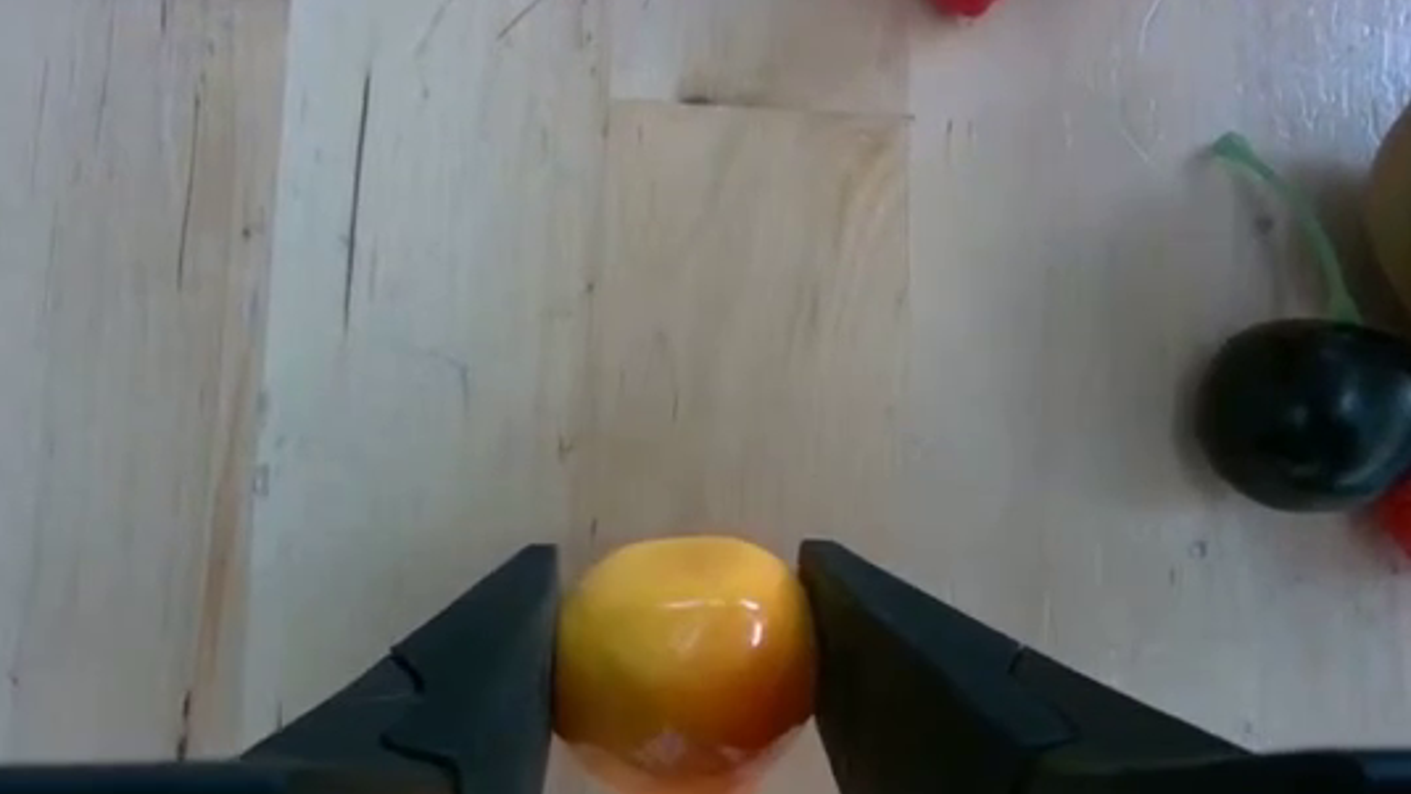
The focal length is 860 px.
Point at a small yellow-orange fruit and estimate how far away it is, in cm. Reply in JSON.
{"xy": [681, 666], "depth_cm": 9.0}
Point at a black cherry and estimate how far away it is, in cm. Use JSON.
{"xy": [1312, 412], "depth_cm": 10.4}
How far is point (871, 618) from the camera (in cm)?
8.2
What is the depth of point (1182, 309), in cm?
12.3
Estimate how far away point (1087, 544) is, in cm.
11.9
